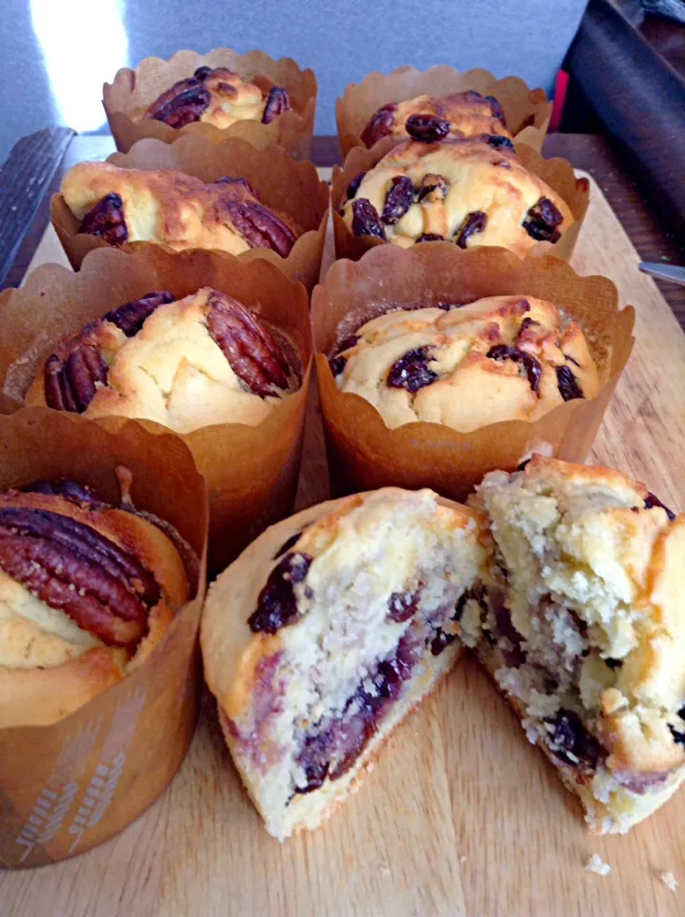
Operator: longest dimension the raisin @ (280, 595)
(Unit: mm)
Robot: About 15 millimeters.
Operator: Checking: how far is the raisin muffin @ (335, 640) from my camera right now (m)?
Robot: It's roughly 0.20 meters from the lens.
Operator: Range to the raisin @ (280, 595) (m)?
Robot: Its depth is about 0.20 meters.
